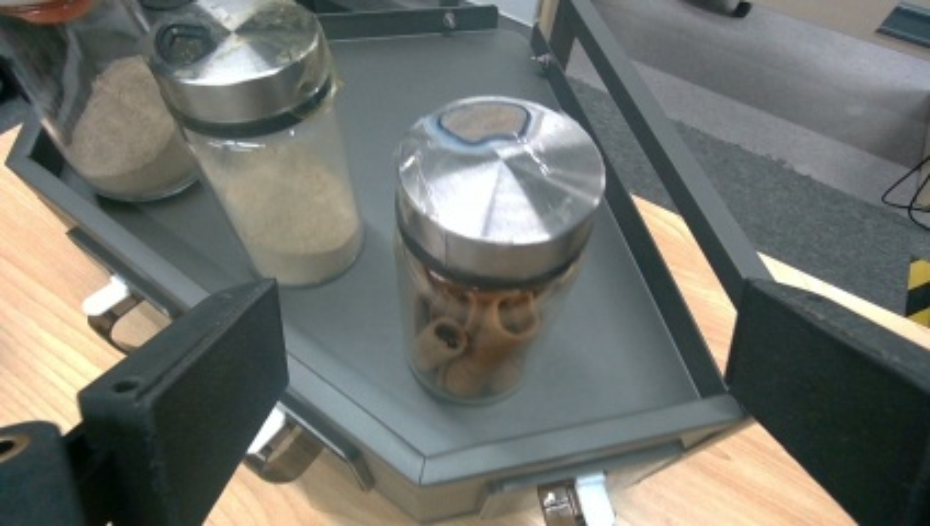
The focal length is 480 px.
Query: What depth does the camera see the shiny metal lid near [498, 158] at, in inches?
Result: 4.8 inches
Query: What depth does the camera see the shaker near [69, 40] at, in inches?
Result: 7.1 inches
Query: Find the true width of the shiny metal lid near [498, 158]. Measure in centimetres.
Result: 5.0 centimetres
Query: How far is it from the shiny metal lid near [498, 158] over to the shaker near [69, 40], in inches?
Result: 7.0 inches
